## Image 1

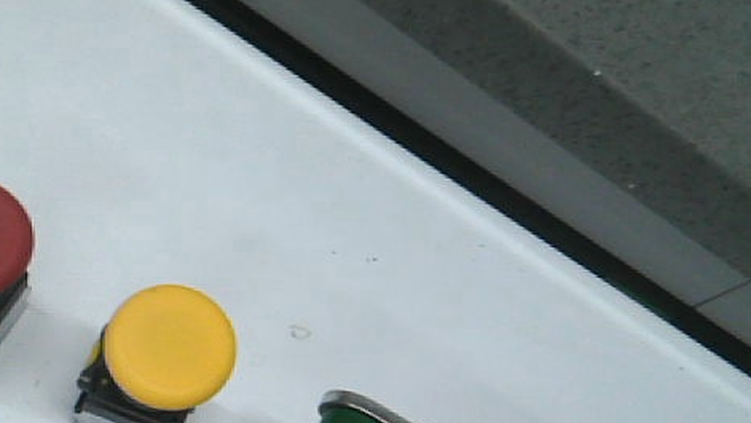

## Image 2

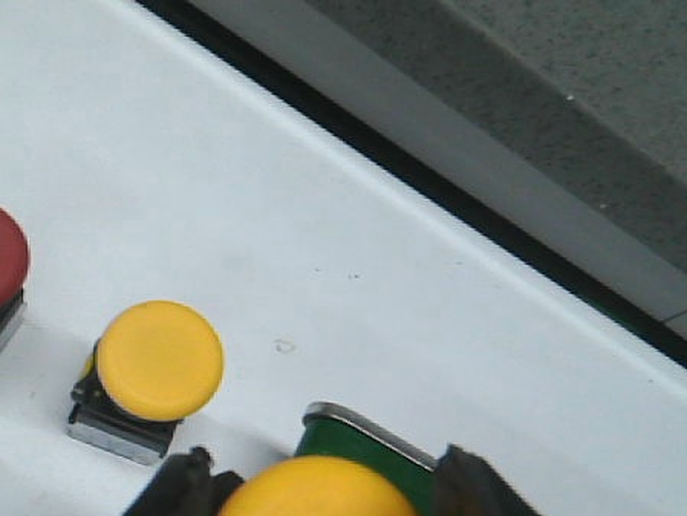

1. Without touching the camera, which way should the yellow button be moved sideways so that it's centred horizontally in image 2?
right
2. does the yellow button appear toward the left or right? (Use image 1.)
left
